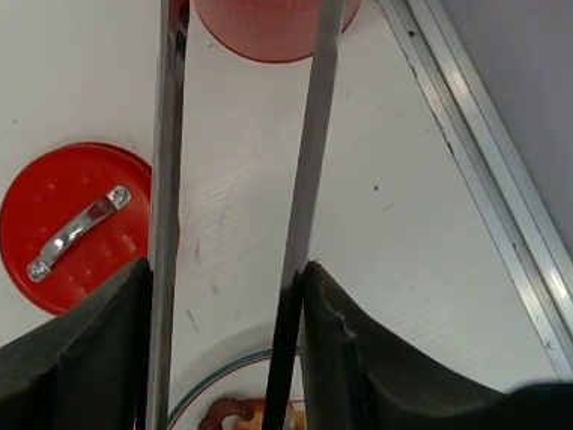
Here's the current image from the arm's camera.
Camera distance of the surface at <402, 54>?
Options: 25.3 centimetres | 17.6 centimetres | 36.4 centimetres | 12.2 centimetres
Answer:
36.4 centimetres
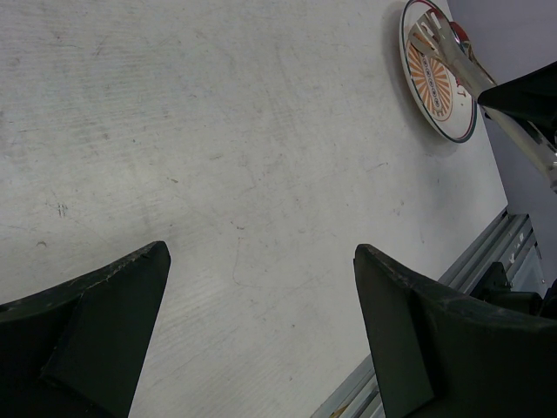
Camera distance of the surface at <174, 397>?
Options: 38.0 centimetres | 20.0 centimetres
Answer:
20.0 centimetres
